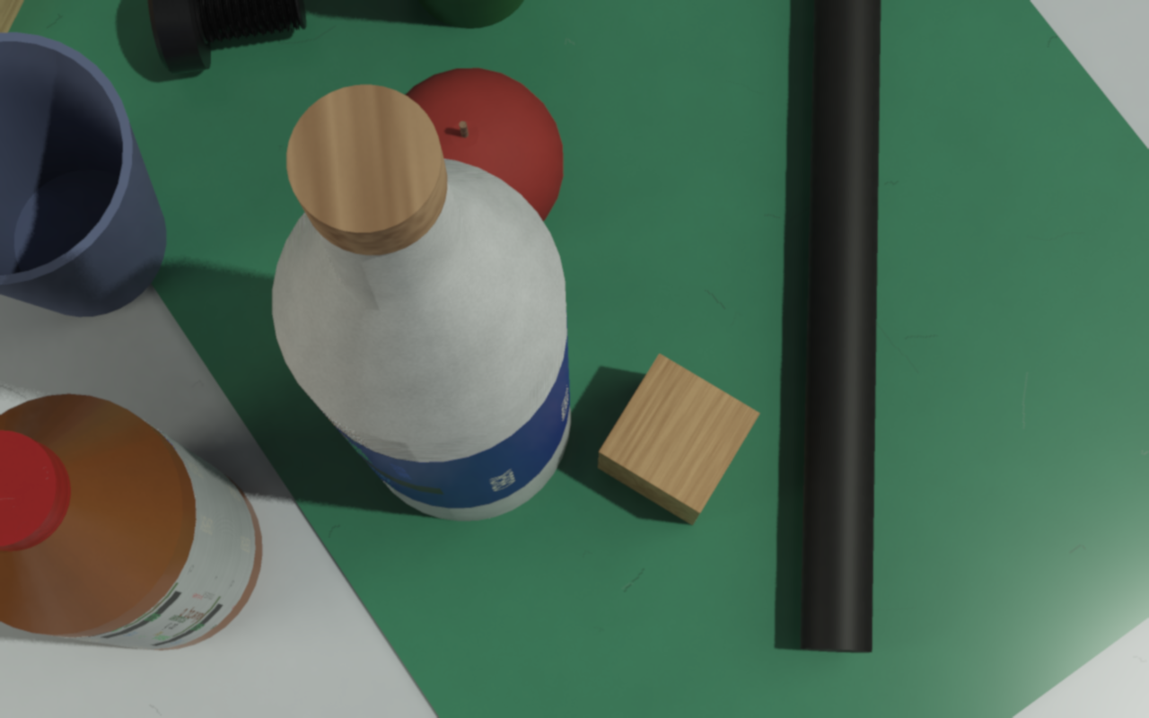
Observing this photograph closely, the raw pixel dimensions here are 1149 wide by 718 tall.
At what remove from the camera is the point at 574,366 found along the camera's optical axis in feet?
2.082

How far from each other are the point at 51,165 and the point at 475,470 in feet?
0.770

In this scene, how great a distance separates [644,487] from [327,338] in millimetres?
211

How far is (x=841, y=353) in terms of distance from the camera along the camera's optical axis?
0.609m

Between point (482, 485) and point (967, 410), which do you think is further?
point (967, 410)

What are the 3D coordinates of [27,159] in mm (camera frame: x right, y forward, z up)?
(-197, 626, 72)

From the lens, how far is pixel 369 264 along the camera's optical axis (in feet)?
1.179

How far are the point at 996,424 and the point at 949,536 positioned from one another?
45 mm

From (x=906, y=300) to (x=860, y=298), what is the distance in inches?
1.28

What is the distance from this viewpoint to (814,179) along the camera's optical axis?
63.0 cm

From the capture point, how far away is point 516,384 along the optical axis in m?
0.438

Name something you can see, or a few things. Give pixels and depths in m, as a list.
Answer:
- bottle [423, 309]: 0.396 m

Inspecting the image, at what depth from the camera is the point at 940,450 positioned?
24.72 inches

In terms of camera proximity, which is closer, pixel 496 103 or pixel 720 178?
pixel 496 103

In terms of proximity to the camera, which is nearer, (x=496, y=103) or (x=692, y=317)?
(x=496, y=103)

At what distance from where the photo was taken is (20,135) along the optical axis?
61.1 centimetres

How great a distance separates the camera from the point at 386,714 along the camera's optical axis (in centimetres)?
61.2

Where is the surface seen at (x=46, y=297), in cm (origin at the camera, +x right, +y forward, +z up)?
(-17.6, 57.8, 2.0)
